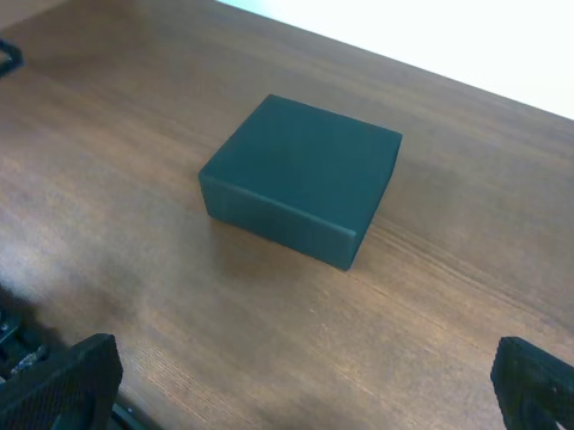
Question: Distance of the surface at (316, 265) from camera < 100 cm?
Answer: Yes.

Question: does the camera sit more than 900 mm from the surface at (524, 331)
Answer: No.

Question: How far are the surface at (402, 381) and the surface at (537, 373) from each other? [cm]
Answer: 36.0 cm.

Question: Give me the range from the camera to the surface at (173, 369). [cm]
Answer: 41.4 cm.

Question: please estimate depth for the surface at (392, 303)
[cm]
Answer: 45.1 cm.

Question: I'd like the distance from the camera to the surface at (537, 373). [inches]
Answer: 2.9 in.

